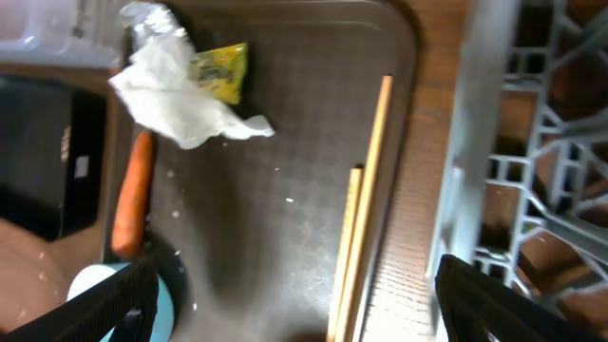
If the robot picked up the carrot at x=134, y=194, it would carry it to the chopsticks at x=366, y=200 by moving it to the right in the frame.
As the camera sees it, getting the chopsticks at x=366, y=200 to the napkin at x=176, y=90 takes a move of 0.160 m to the left, 0.093 m up and 0.033 m forward.
The napkin at x=176, y=90 is the target; the vertical direction the carrot at x=134, y=194 needs to travel in the image is up.
